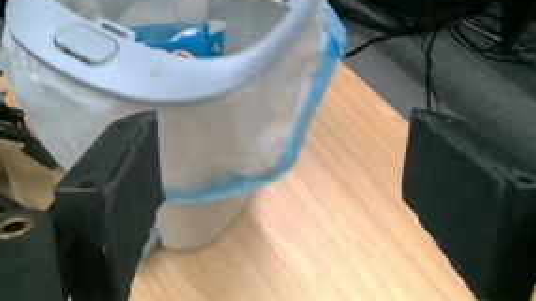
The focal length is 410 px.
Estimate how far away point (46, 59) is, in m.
0.232
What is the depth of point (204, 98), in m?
0.227
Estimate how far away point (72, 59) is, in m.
0.231
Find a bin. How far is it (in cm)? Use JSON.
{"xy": [160, 70], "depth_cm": 22.9}
